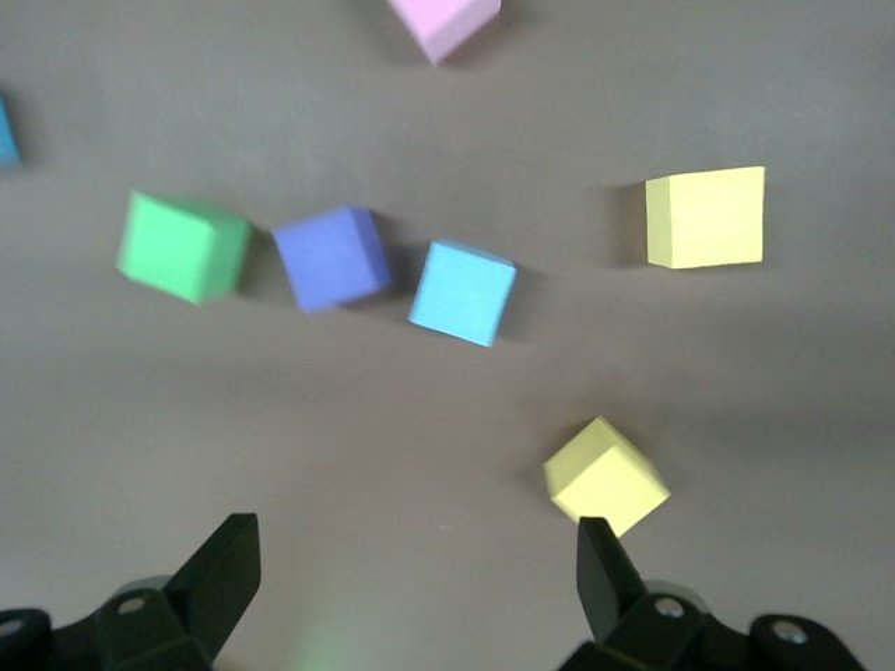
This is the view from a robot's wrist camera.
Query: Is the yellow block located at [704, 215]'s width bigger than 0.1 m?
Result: No.
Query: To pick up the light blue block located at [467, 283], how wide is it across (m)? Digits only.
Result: 0.061
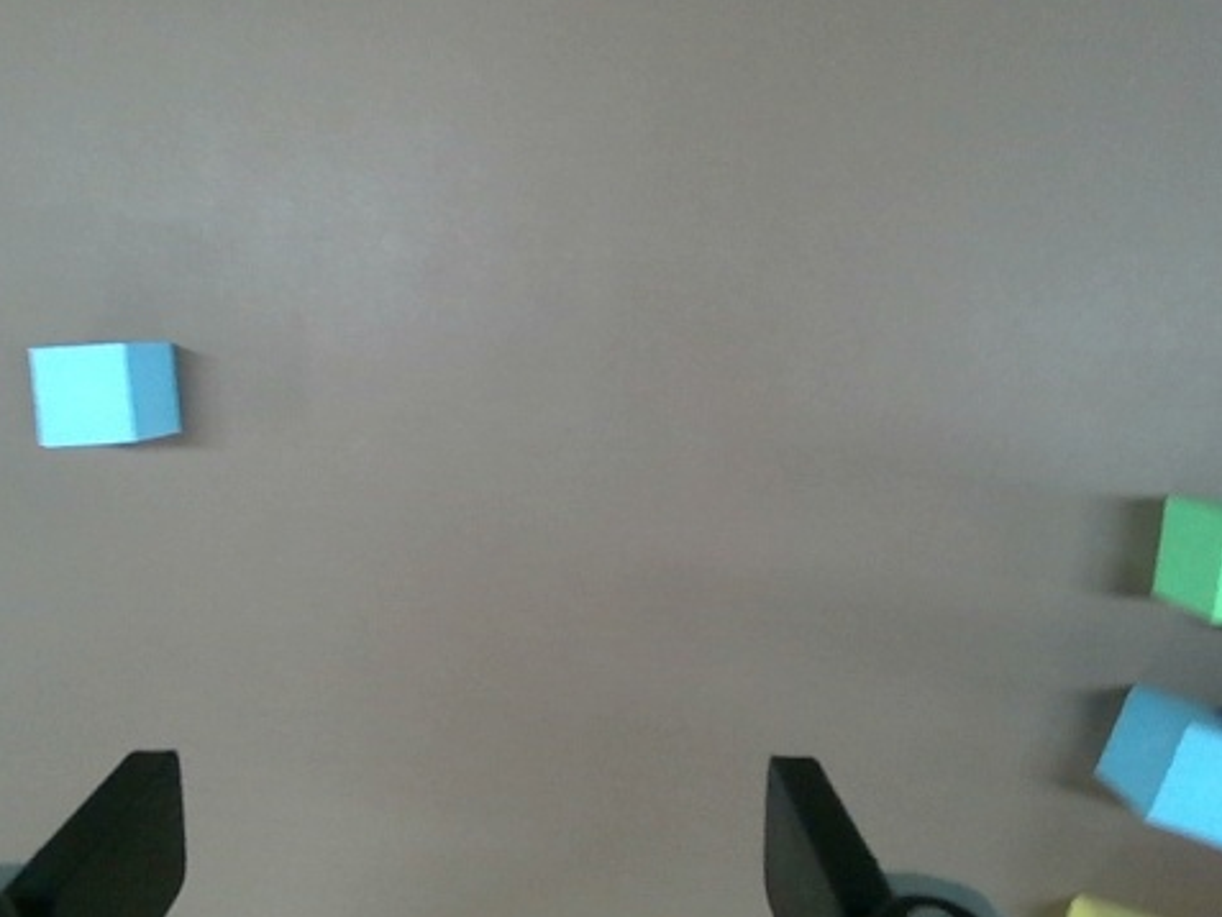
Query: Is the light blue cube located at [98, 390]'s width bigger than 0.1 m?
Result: No.
